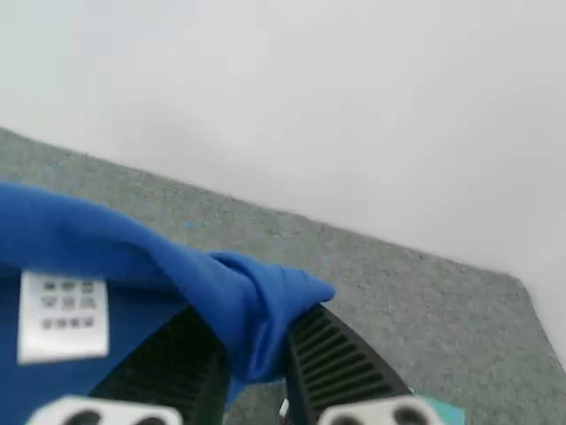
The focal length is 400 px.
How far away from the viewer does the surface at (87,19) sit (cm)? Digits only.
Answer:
47
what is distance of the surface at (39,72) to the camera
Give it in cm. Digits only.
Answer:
52
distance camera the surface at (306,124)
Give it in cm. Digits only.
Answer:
53
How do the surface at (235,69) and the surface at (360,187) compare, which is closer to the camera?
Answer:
surface at (235,69)
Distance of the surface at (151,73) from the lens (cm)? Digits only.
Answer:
51
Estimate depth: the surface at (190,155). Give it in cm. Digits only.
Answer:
57
